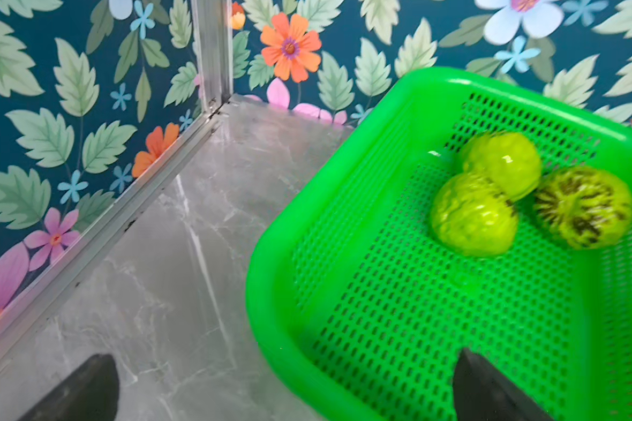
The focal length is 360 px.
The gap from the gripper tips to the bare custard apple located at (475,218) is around 257 millimeters.
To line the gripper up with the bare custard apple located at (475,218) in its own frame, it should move 154 millimeters to the right and 83 millimeters down.
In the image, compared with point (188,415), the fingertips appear higher.
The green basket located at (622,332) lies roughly 307 millimeters from the fingertips.
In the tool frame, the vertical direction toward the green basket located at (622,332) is down.
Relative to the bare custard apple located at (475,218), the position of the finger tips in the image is lower.
